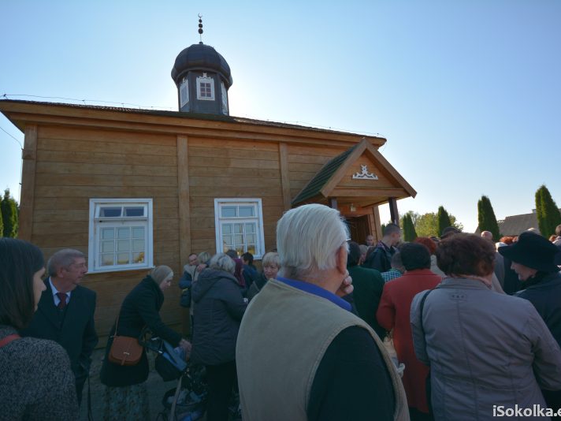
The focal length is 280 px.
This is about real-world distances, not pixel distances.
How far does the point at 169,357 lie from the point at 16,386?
2.55 metres

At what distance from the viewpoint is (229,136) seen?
8349mm

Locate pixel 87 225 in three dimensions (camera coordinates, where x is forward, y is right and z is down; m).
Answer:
(6.63, -4.54, 0.34)

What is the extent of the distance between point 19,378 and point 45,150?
7345 millimetres

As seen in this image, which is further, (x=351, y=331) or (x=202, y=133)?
(x=202, y=133)

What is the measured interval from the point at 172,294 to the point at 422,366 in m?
6.00

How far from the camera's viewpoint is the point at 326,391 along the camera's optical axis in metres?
0.92

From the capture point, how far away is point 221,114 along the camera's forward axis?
37.7 feet

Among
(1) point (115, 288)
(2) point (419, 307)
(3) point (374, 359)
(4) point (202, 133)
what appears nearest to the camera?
(3) point (374, 359)

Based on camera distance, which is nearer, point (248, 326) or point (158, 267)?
point (248, 326)

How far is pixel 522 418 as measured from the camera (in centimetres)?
180

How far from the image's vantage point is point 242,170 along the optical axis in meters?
8.45

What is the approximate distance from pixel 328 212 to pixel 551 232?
31753 millimetres

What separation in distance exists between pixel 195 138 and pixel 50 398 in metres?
7.64

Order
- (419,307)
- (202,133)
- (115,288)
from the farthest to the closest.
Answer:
(202,133) > (115,288) > (419,307)

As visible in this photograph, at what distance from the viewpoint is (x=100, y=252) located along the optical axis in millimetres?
6680

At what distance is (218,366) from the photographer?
325 centimetres

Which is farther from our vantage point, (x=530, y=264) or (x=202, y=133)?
(x=202, y=133)

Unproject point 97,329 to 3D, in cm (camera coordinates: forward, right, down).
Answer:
(631, -410, 265)

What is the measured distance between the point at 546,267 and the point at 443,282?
0.96 metres

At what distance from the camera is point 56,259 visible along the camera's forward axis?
3014 millimetres

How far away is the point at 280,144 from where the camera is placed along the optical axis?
903cm

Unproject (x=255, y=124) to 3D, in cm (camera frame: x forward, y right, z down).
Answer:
(867, -77, -264)
